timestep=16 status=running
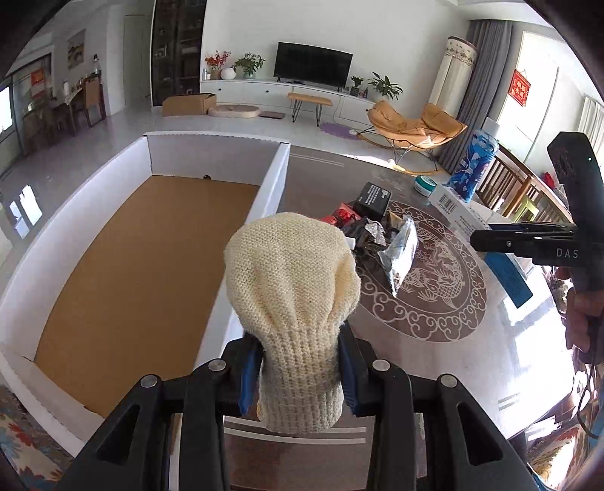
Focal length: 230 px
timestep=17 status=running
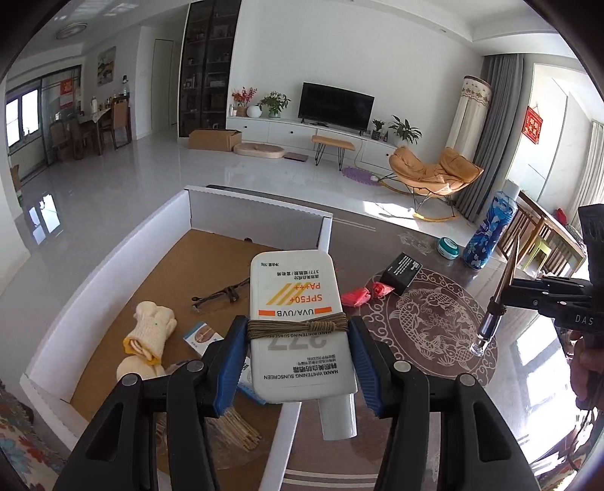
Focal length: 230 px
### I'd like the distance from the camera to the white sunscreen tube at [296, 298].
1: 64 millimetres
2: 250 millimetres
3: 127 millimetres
3

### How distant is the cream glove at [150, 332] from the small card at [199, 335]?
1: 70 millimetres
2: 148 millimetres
1

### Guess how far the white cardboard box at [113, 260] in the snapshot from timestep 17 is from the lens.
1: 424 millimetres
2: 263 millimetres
2

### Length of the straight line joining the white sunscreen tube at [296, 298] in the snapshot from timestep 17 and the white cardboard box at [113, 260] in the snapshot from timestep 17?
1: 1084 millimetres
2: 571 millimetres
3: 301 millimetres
3

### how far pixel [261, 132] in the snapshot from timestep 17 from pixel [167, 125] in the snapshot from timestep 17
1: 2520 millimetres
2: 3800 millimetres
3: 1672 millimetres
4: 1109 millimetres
1

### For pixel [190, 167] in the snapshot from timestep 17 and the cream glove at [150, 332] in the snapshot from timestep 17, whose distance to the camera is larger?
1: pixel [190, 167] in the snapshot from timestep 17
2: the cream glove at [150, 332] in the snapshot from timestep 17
1

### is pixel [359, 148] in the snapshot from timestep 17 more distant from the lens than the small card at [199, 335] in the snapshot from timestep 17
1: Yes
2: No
1

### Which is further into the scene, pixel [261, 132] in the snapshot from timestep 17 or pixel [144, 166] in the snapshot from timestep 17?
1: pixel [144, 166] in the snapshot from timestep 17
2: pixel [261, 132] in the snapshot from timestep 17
2

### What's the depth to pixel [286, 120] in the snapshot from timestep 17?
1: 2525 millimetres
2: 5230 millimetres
1

